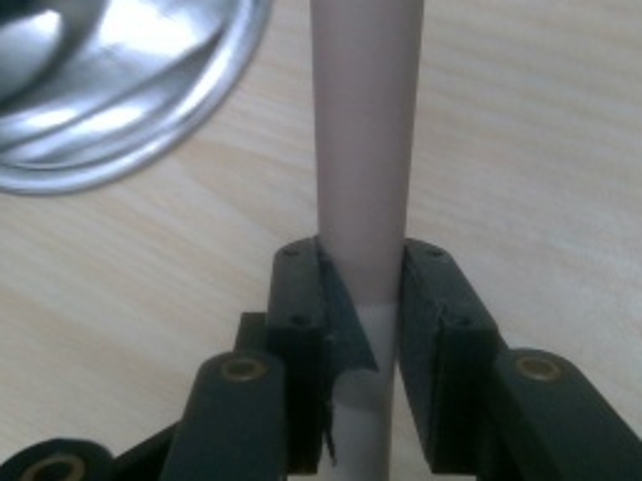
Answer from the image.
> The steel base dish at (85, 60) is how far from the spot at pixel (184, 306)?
Best guess: 9.2 cm.
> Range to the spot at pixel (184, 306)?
The camera is 16.4 cm from the spot at pixel (184, 306).
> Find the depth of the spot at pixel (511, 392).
Depth: 6.6 cm.
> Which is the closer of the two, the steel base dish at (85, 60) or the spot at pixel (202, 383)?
I'd say the spot at pixel (202, 383).
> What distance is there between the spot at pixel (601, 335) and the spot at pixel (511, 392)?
The distance is about 9.4 cm.
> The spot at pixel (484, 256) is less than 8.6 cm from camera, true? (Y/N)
N
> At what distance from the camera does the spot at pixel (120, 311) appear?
16.6 cm, roughly.
